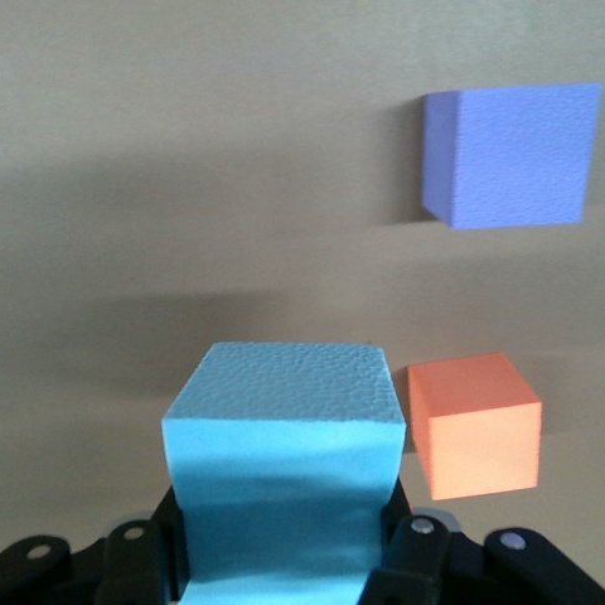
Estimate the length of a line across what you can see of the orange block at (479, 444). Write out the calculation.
Real size ≈ 8.2 cm
Edge pixels: (468, 357), (486, 493)
Size in the image = √((486 − 468)² + (493 − 357)²) = 137 px
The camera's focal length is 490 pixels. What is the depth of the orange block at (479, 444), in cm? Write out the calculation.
Depth = focal length × real size ÷ size in the image = 490 × 8.2 ÷ 137 = 29.3 cm
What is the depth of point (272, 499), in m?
0.126
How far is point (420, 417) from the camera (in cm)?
29.5
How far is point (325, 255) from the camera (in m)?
0.285
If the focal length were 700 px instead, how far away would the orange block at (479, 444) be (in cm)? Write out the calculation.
Depth = focal length × real size ÷ size in the image = 700 × 8.2 ÷ 137 = 41.9 cm
